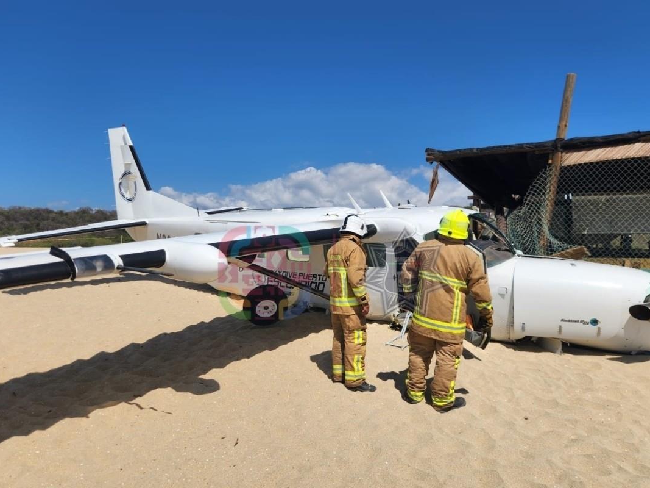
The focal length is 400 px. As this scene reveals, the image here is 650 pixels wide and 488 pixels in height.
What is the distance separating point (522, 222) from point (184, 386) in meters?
7.64

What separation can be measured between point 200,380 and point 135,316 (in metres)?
3.75

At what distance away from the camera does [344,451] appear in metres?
3.28

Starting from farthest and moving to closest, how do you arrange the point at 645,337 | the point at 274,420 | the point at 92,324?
1. the point at 92,324
2. the point at 645,337
3. the point at 274,420

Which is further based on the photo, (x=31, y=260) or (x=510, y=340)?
(x=510, y=340)

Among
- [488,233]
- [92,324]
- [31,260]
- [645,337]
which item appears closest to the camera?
[31,260]

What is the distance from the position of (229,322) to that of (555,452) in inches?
204

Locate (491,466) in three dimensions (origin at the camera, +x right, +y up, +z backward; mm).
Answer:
(1278, -1713, -3049)

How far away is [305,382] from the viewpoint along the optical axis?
14.9 ft

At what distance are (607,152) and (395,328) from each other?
5.17m

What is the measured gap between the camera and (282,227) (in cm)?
475

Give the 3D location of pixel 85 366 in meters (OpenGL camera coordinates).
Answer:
(-3.21, -1.65, -5.31)

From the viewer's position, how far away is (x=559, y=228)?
998 centimetres

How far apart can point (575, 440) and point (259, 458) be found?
2.70 metres

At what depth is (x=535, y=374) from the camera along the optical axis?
4611 mm

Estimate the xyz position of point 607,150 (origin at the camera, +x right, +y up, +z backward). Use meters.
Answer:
(5.12, 1.68, -7.20)

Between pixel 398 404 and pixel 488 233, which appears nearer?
pixel 398 404

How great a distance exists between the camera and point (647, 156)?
684 cm

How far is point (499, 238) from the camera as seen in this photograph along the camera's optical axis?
5.76m

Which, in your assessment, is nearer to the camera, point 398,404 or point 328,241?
point 398,404

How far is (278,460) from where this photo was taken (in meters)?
3.20

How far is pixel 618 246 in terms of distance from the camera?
9.77 meters

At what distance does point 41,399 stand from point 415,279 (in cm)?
435
